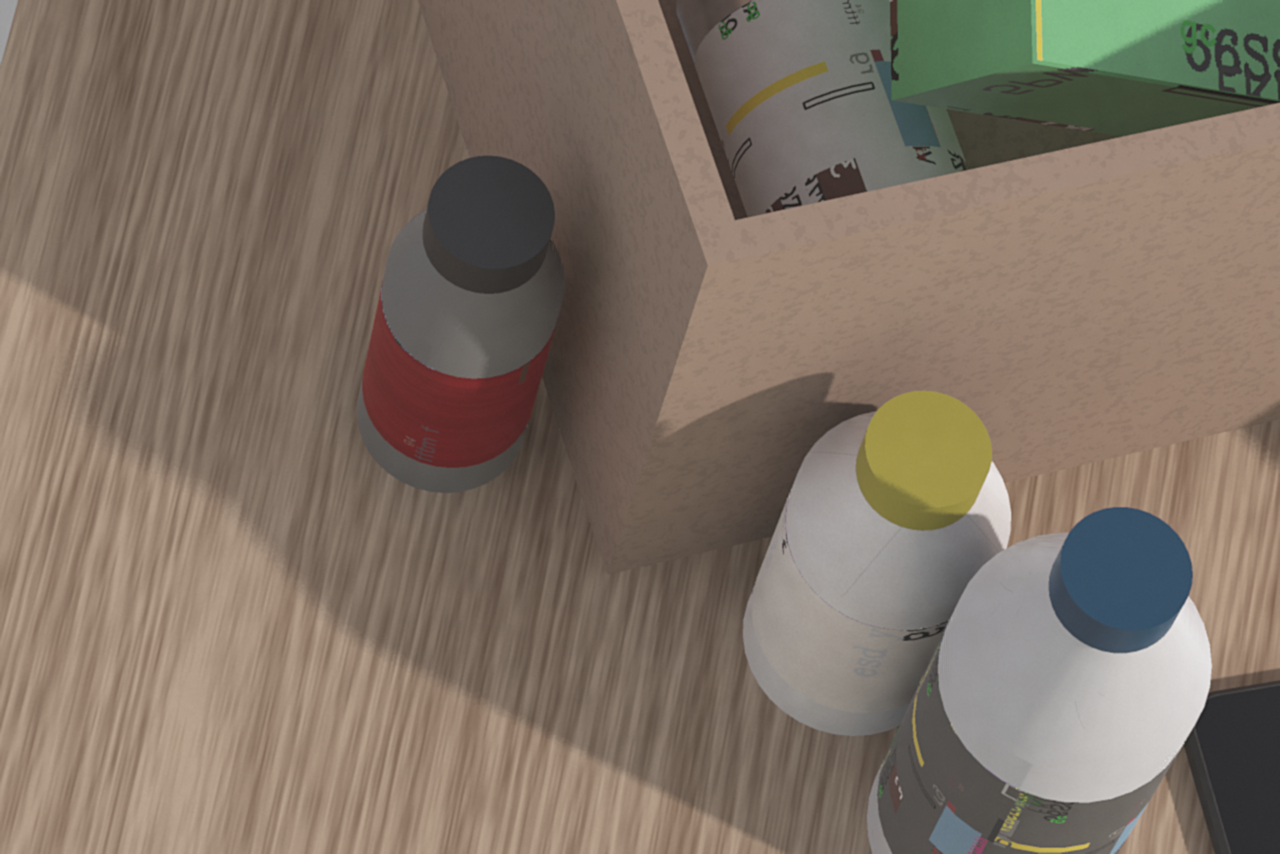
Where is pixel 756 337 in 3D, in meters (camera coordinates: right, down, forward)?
(0.027, -0.021, 1.266)

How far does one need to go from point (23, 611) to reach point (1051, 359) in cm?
25.9

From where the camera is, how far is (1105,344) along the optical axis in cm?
133.5

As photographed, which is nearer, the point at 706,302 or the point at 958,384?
the point at 706,302

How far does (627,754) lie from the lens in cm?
135.2

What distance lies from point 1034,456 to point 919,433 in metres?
0.118

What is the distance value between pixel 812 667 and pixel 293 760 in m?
0.129

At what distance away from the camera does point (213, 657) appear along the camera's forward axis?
1.348 metres

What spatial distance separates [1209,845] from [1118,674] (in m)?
0.147

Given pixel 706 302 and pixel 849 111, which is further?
pixel 849 111

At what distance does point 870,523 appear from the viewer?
1.283 m

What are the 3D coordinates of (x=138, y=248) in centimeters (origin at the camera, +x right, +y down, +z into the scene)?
(-12.7, -4.5, 139.4)

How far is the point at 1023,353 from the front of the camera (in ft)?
4.344

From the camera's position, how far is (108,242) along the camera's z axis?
54.86 inches

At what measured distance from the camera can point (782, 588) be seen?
4.337 feet

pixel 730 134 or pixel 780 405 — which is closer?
pixel 780 405

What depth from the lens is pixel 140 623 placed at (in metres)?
1.350

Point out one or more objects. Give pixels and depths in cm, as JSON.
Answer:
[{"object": "bottle", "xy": [1050, 698], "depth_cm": 123.5}]
